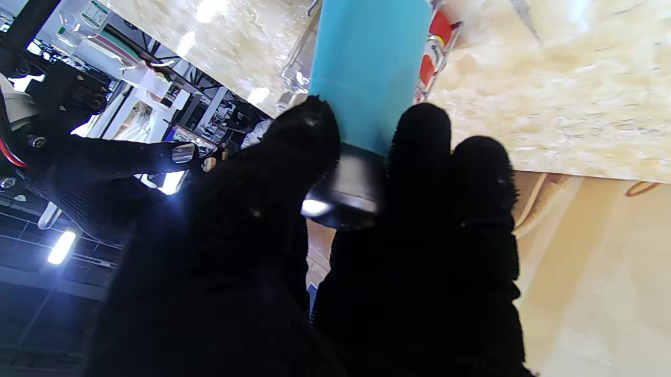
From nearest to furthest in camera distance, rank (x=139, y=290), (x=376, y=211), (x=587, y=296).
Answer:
(x=139, y=290) < (x=376, y=211) < (x=587, y=296)

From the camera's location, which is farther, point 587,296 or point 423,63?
point 587,296

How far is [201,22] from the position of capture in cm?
44.5

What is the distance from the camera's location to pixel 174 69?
3.355ft

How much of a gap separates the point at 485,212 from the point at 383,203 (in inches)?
1.40

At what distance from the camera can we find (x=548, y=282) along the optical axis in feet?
1.056

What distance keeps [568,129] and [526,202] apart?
12.4 cm

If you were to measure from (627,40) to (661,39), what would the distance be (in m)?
0.017

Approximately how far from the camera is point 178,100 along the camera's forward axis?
114.7 cm

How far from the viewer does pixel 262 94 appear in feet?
2.038

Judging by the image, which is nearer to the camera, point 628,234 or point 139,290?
point 139,290

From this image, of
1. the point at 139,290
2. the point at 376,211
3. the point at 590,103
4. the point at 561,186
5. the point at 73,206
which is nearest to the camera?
the point at 139,290

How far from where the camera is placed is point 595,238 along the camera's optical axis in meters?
0.316

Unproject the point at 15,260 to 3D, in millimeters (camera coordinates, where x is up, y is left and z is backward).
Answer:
(-835, 3729, -3213)

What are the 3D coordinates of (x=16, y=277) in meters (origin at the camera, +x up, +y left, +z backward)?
(-1.006, 3.612, -3.112)

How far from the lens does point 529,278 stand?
0.336 m

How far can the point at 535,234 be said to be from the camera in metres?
0.357

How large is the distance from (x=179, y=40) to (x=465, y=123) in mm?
549

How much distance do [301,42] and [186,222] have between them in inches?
7.80

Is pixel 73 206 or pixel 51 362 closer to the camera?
pixel 73 206

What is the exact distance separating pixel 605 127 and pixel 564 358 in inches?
8.94

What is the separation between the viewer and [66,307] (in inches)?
129.75

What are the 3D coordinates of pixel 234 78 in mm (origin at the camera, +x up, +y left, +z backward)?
(234, 214, -610)
